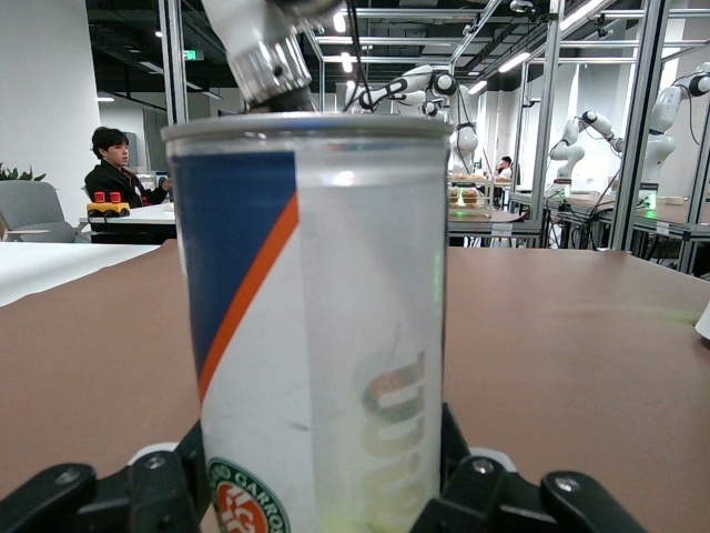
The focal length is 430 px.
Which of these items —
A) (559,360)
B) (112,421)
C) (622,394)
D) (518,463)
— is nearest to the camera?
(518,463)

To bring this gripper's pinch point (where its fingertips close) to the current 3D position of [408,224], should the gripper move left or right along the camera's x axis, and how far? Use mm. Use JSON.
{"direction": "right", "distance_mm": 21}

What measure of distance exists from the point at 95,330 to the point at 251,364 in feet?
1.78

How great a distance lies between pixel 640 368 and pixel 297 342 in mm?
488

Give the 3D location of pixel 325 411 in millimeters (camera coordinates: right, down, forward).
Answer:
(-7, 30, 92)

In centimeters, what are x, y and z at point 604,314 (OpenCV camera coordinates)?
(35.8, 6.3, 62.3)

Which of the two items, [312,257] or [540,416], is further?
[540,416]

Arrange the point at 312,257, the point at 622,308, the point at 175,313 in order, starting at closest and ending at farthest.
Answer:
the point at 312,257 → the point at 175,313 → the point at 622,308

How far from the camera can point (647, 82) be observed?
1.03m

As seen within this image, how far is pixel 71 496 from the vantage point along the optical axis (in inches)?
3.81

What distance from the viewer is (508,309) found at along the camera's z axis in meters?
0.64

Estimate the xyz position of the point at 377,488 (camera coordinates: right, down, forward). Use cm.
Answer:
(0.4, 5.0, 10.0)

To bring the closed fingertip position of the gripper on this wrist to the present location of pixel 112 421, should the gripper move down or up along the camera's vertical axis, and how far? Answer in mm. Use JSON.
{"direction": "down", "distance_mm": 59}

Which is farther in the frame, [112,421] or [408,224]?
[112,421]

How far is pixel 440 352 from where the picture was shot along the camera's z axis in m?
0.11

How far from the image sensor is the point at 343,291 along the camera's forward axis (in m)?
0.09

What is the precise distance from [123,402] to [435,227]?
0.38 m

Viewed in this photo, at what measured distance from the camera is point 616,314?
2.045ft

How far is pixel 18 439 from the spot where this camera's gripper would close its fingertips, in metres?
0.30

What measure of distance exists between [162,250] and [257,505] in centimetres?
107.1

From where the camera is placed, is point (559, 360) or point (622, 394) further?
point (559, 360)

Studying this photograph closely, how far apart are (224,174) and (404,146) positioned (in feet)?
0.12

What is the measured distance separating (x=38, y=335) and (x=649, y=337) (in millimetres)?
756

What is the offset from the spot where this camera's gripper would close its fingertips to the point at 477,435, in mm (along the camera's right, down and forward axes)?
(103, 66, 170)

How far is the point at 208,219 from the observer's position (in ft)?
0.29

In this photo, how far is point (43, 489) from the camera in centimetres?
9.8

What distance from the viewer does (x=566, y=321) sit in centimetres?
58.9
